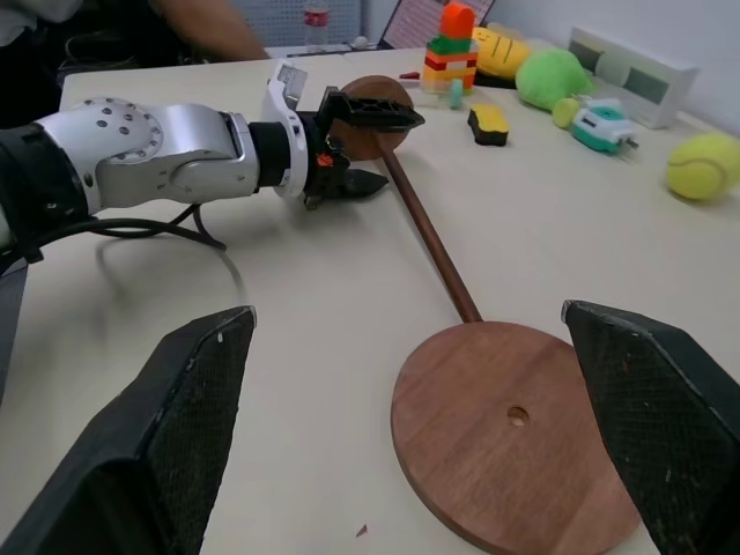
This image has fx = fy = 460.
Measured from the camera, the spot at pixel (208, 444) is 7.5cm away.
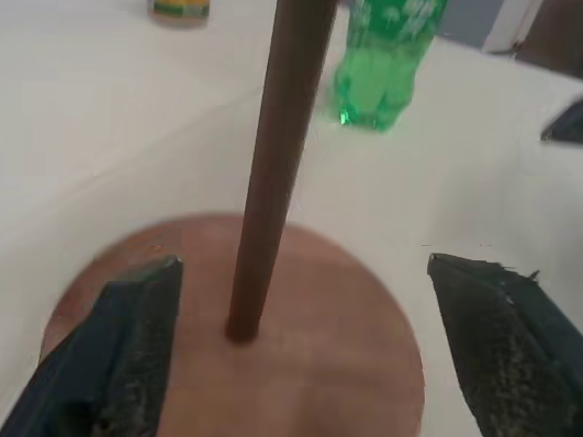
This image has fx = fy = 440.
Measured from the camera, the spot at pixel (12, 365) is 14.9cm away.
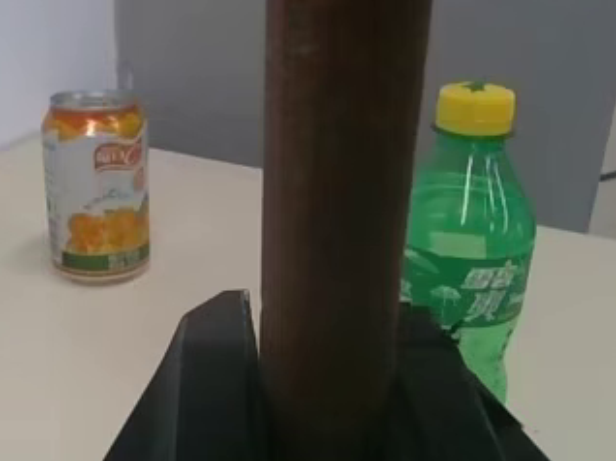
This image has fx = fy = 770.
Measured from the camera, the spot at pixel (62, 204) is 44.3cm away.
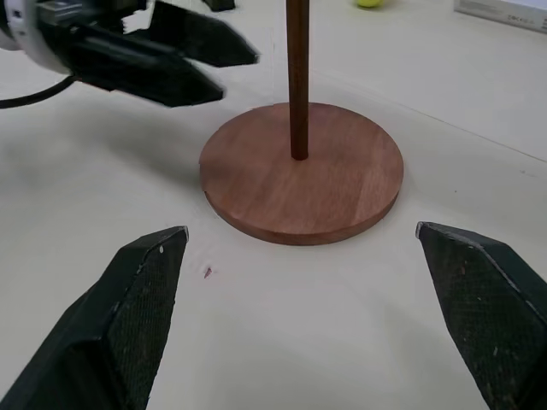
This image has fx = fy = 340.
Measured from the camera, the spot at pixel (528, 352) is 6.0cm away.
